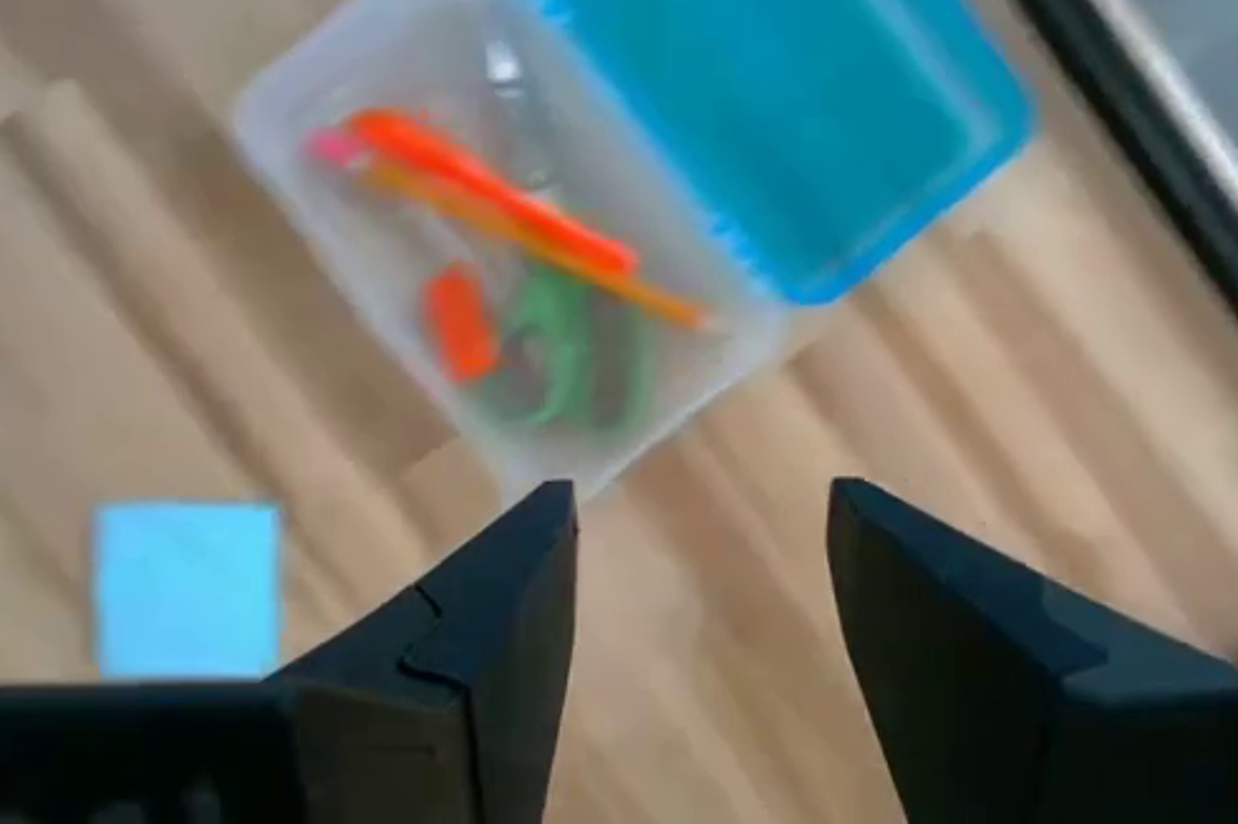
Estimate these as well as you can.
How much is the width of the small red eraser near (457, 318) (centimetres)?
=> about 2.7cm
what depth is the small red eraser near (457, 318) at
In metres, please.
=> about 0.361m
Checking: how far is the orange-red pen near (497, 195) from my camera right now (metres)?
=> about 0.351m
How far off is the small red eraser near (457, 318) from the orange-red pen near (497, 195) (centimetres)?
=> about 5.7cm
